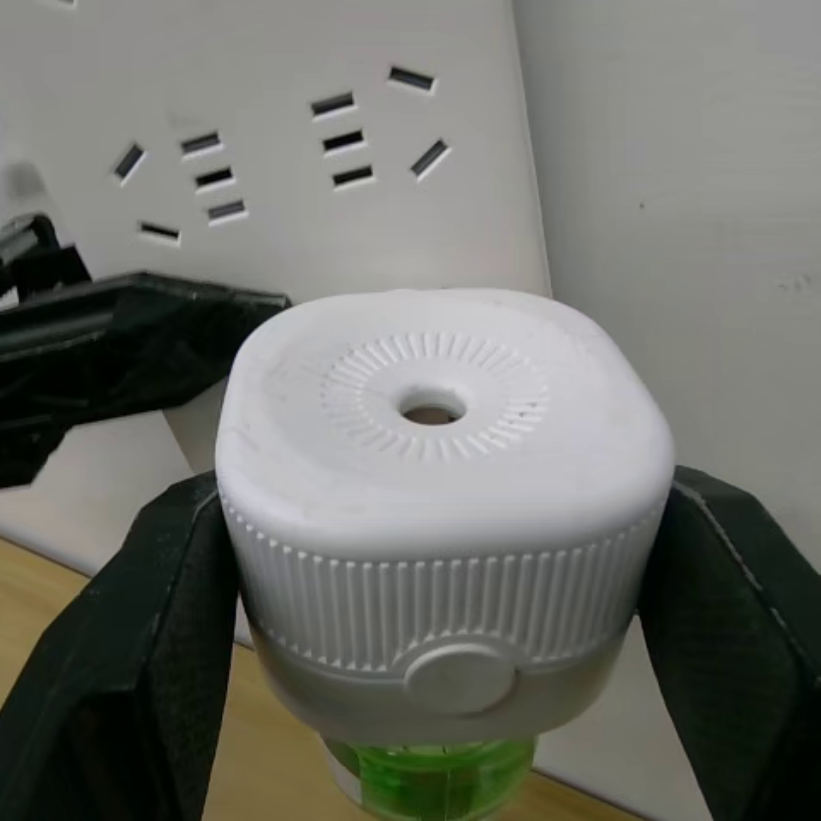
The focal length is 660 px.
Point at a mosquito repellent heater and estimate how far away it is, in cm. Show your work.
Pixel: (438, 481)
Edge pixels: (235, 555), (649, 555)
Apparent size = 649 - 235 = 414 px
Physical size ≈ 5.0 cm
Depth = focal length · physical size / apparent size = 660 · 5.0 / 414 = 8.0 cm
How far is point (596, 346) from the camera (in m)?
0.099
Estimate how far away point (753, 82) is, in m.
0.117
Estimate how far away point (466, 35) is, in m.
0.108
